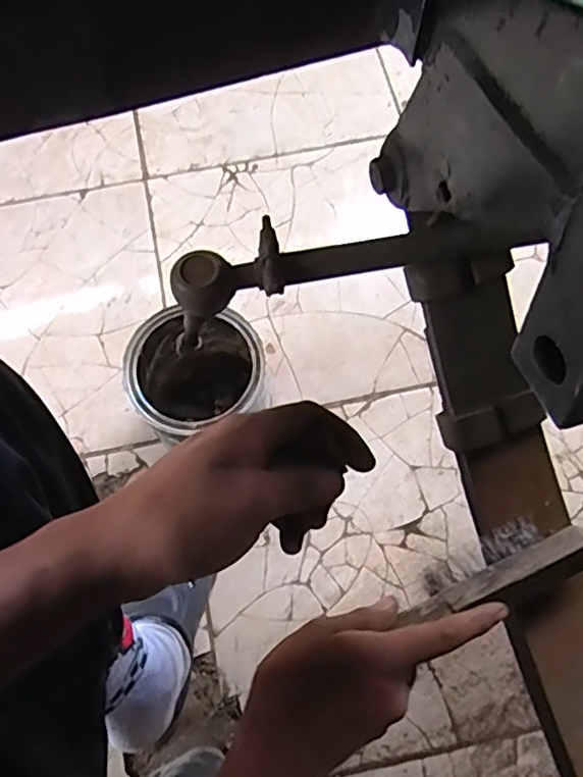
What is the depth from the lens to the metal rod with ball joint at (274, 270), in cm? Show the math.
Edge pixels: (178, 341), (491, 240)
True size parallel to the image plane: about 23.3 cm
Size in the image = sqrt((491 - 178)^2 + (341 - 240)^2) = 329 px
Focal length: about 620 px
Distance from the camera = focal length * true size / size in the image = 620 * 23.3 / 329 = 43.9 cm
